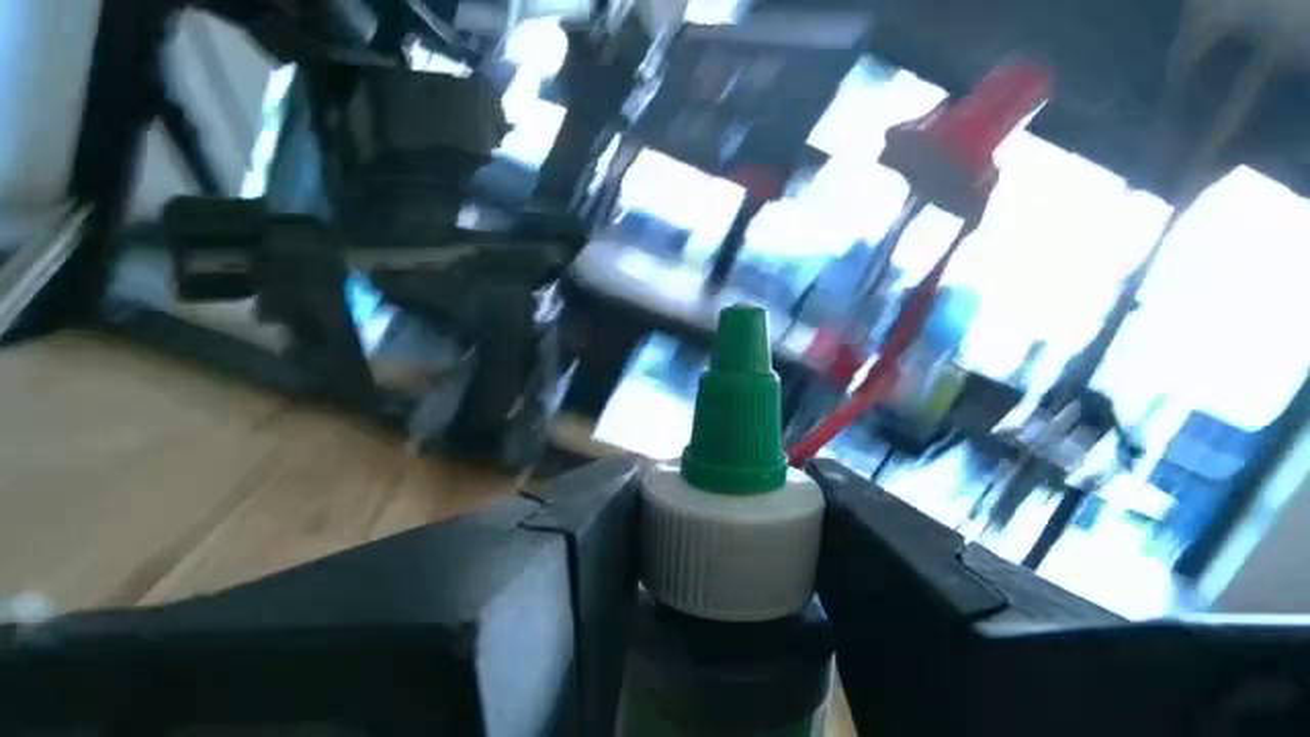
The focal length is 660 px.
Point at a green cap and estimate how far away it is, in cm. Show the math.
Pixel: (731, 426)
Edges: (734, 306), (734, 494)
Apparent span = 494 - 306 = 188 px
Real span ≈ 2.6 cm
Distance = focal length * real span / apparent span = 660 * 2.6 / 188 = 9.1 cm
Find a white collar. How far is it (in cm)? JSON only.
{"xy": [731, 551], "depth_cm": 8.5}
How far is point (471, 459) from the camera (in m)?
0.649
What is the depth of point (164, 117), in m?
0.548
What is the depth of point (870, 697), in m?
0.078
